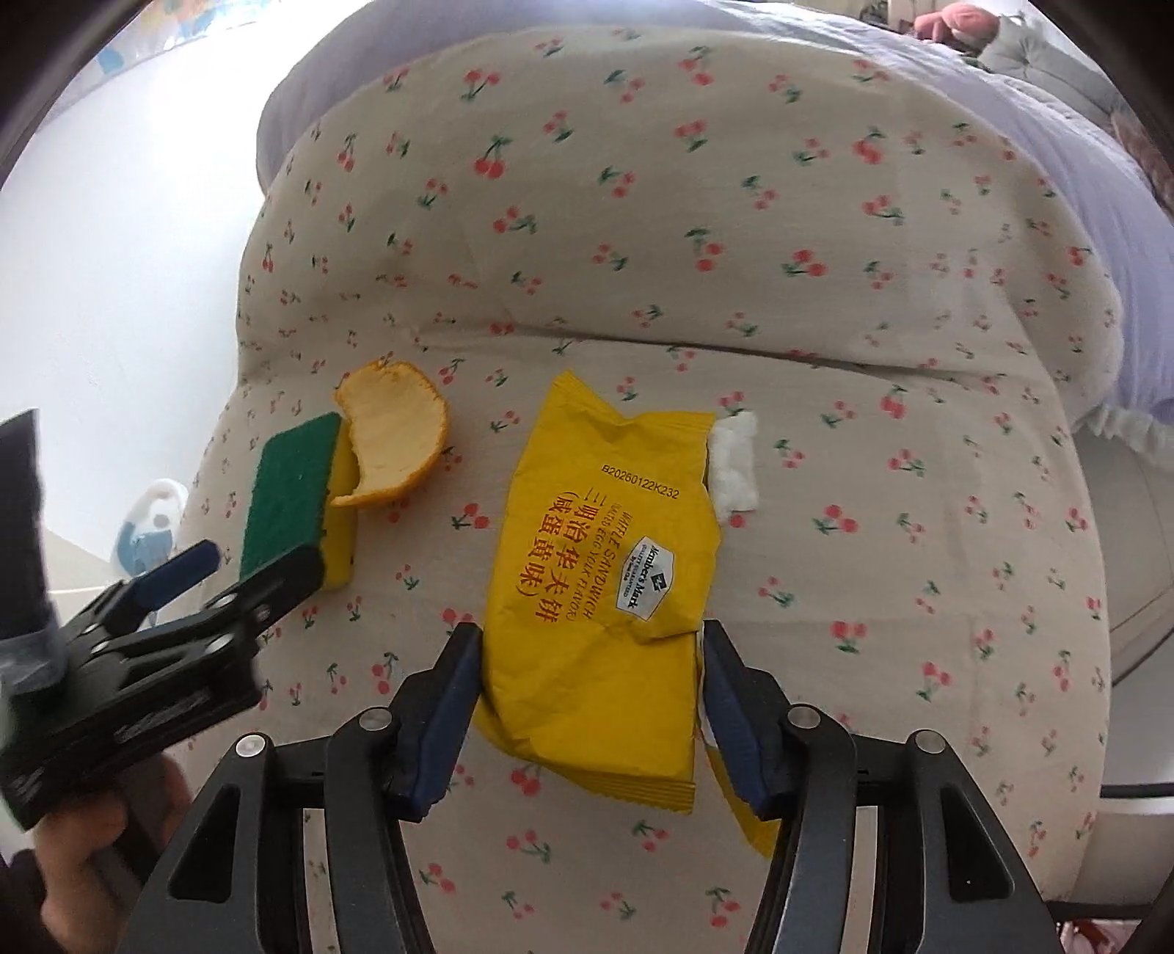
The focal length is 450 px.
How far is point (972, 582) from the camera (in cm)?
13.5
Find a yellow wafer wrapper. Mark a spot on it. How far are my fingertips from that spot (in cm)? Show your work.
Where the fingertips would meet: at (594, 641), depth ≈ 12.9 cm
Yellow wafer wrapper: at (610, 588), depth ≈ 11.3 cm
Forward = object depth - fingertip depth = 11.3 - 12.9 = -1.6 cm
Right of the fingertips ≈ 0.4 cm
Down from the fingertips ≈ -1.8 cm
Total distance = √(forward² + right² + down²) = √((-1.6)² + 0.4² + (-1.8)²) = 2.4 cm
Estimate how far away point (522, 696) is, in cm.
9.9
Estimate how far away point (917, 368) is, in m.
0.166
